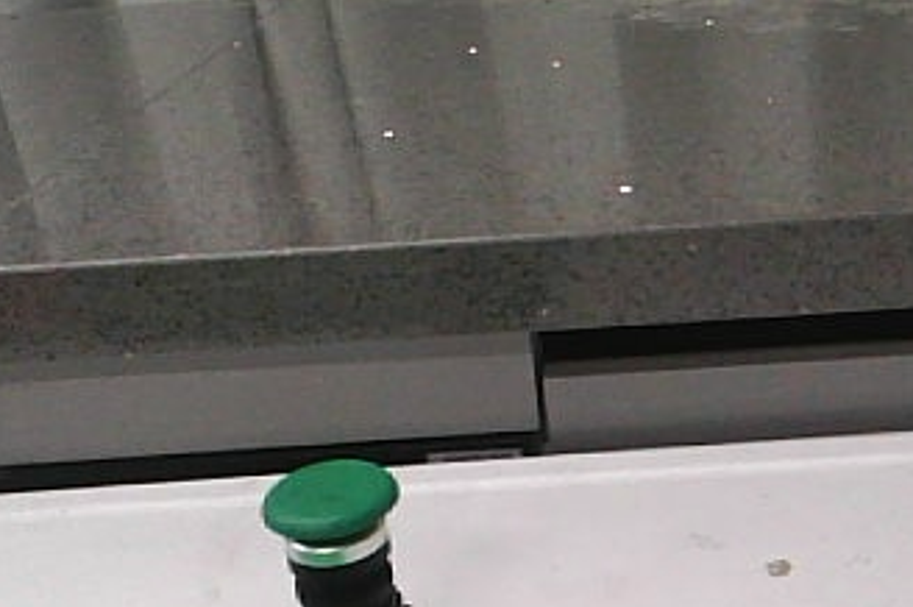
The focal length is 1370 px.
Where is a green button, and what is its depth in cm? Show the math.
Position in the image: (324, 502)
Edge pixels: (265, 502), (393, 502)
Span in pixels = 393 - 265 = 128 px
Physical span ≈ 3.6 cm
Depth = focal length · physical span / span in pixels = 1370 · 3.6 / 128 = 38.5 cm
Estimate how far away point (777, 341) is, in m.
0.560
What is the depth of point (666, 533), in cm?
50.7
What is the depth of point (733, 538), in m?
0.499
